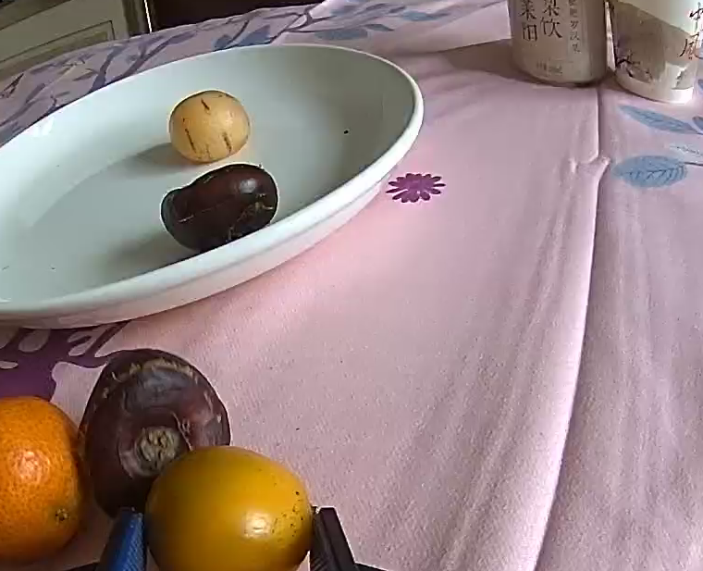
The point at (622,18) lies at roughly 28.4 cm from the camera.
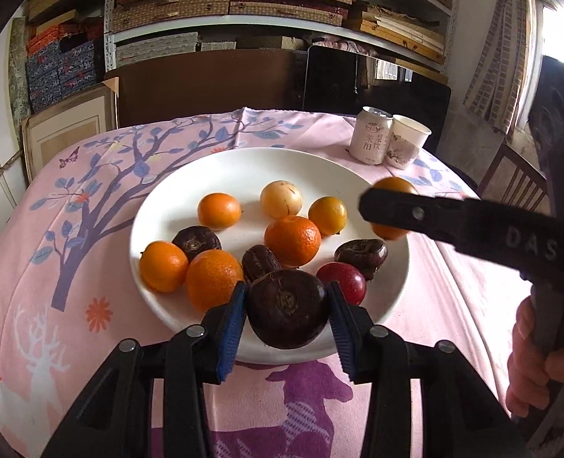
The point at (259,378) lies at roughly 13.6 cm from the camera.
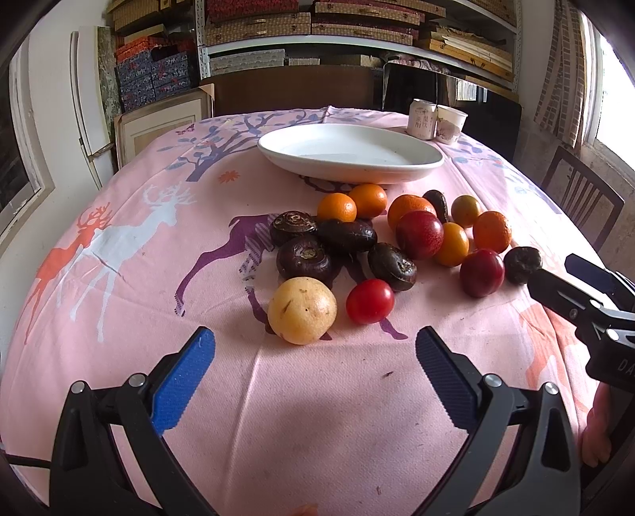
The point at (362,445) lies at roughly 10.2 cm from the camera.
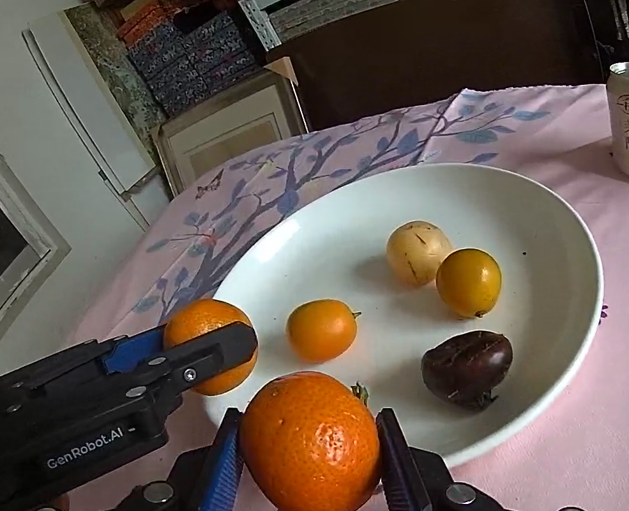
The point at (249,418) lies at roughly 9.9 cm from the camera.
